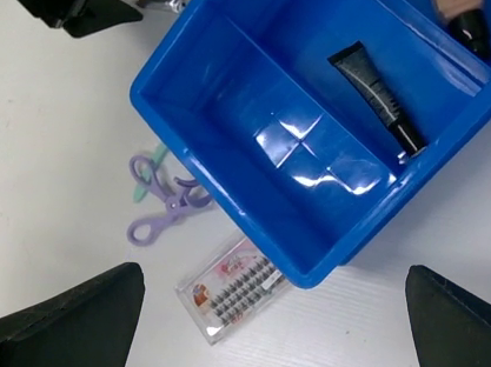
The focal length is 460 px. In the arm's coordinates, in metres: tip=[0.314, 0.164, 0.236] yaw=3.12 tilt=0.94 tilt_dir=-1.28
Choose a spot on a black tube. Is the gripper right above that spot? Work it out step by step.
Black tube: pixel (355, 64)
Going straight down, the gripper lands at: (398, 241)
Offset right in the picture ≈ -0.026 m
Offset up in the picture ≈ 0.131 m
Picture right, in the arm's axes = (cos(yaw), sin(yaw)) = (cos(3.12), sin(3.12)) = (-1.000, 0.022)
Picture up, in the arm's axes = (-sin(yaw), cos(yaw)) = (-0.022, -1.000)
Move = offset right * picture right + offset up * picture up = -0.026 * (-1.000, 0.022) + 0.131 * (-0.022, -1.000) = (0.023, -0.132) m
Target = tip + move = (0.314, 0.164) + (0.023, -0.132) = (0.337, 0.032) m
Distance to move = sqrt(0.023^2 + (-0.132)^2) = 0.134 m
Lined up (within 0.02 m)? 0.134 >= 0.02, so no
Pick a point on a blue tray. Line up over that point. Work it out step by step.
Blue tray: pixel (241, 93)
Going straight down, the gripper lands at: (398, 241)
Offset right in the picture ≈ -0.128 m
Offset up in the picture ≈ 0.124 m
Picture right, in the arm's axes = (cos(yaw), sin(yaw)) = (cos(3.12), sin(3.12)) = (-1.000, 0.022)
Picture up, in the arm's axes = (-sin(yaw), cos(yaw)) = (-0.022, -1.000)
Move = offset right * picture right + offset up * picture up = -0.128 * (-1.000, 0.022) + 0.124 * (-0.022, -1.000) = (0.125, -0.127) m
Target = tip + move = (0.314, 0.164) + (0.125, -0.127) = (0.439, 0.037) m
Distance to move = sqrt(0.125^2 + (-0.127)^2) = 0.178 m
Lined up to begin with (within 0.02 m)? 0.178 >= 0.02, so no
